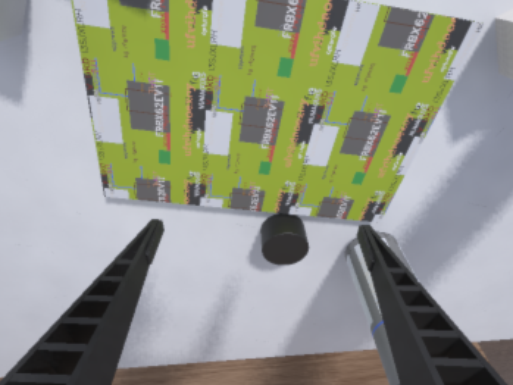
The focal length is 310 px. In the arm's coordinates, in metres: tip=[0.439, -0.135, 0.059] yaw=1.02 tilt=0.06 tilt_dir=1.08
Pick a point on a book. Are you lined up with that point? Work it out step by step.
Book: pixel (255, 88)
Spot straight below the gripper: (252, 115)
Gap right in the picture ≈ 0.002 m
Gap up in the picture ≈ 0.019 m
Picture right, in the arm's axes = (cos(yaw), sin(yaw)) = (cos(1.02), sin(1.02)) = (0.523, 0.852)
Picture up, in the arm's axes = (-sin(yaw), cos(yaw)) = (-0.852, 0.523)
Move = gap right × picture right + gap up × picture up = 0.002 × (0.523, 0.852) + 0.019 × (-0.852, 0.523) = (-0.015, 0.012) m
Goal = tip + move = (0.439, -0.135) + (-0.015, 0.012) = (0.424, -0.123) m
Length of the move = √((-0.015)² + 0.012²) = 0.019 m
Lined up (within 0.02 m)? 0.019 < 0.02, so yes
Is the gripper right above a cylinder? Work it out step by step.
Cylinder: pixel (284, 240)
Spot straight below the gripper: (252, 115)
Gap right in the picture ≈ 0.028 m
Gap up in the picture ≈ -0.109 m
Picture right, in the arm's axes = (cos(yaw), sin(yaw)) = (cos(1.02), sin(1.02)) = (0.523, 0.852)
Picture up, in the arm's axes = (-sin(yaw), cos(yaw)) = (-0.852, 0.523)
Move = gap right × picture right + gap up × picture up = 0.028 × (0.523, 0.852) + (-0.109) × (-0.852, 0.523) = (0.108, -0.033) m
Goal = tip + move = (0.439, -0.135) + (0.108, -0.033) = (0.547, -0.168) m
Length of the move = √(0.108² + (-0.033)²) = 0.113 m
Lined up (within 0.02 m)? 0.113 ≥ 0.02, so no
